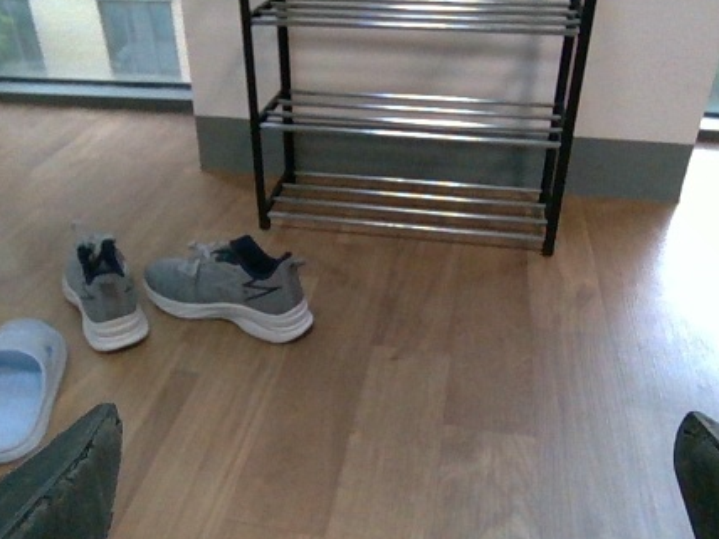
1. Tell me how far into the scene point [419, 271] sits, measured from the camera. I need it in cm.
About 109.9 cm.
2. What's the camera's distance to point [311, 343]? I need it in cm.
About 93.8 cm.
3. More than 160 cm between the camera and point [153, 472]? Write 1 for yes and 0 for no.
0
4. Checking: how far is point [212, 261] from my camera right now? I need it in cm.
About 96.4 cm.
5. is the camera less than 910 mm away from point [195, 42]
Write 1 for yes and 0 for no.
0
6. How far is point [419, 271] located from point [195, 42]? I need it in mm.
About 632 mm.
